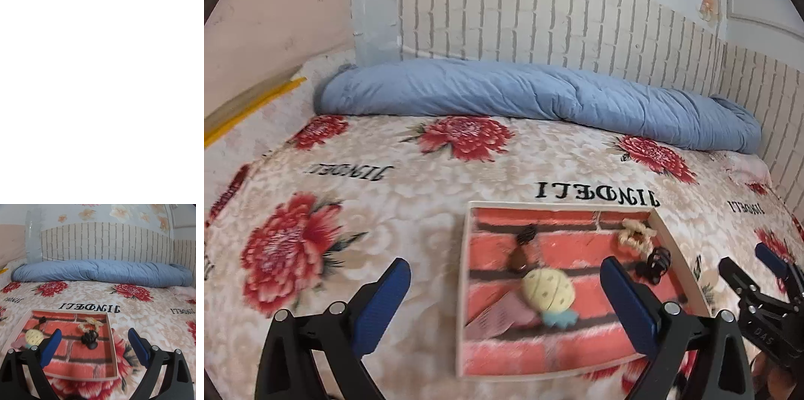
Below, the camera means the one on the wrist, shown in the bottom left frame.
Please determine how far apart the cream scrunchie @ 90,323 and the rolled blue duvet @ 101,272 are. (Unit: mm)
499
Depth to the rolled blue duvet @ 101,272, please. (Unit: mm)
692
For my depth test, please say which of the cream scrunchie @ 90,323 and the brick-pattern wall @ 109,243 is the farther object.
brick-pattern wall
